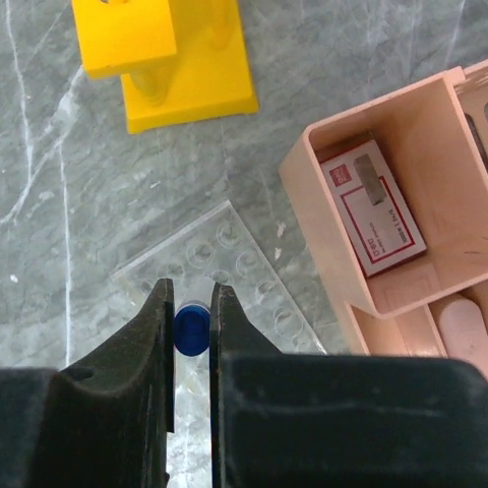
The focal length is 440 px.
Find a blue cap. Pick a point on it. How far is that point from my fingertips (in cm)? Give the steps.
Where the fingertips would meet: at (201, 297), depth ≈ 14.9 cm
Blue cap: at (193, 315), depth ≈ 13.7 cm
Ahead = object depth - fingertip depth = 13.7 - 14.9 = -1.2 cm
Right of the fingertips ≈ -0.2 cm
Down from the fingertips ≈ 0.4 cm
Straight-line distance = sqrt(ahead^2 + right^2 + down^2) = sqrt((-1.2)^2 + (-0.2)^2 + 0.4^2) = 1.3 cm
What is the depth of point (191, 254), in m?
0.266
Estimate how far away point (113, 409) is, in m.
0.053
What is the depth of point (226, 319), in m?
0.107
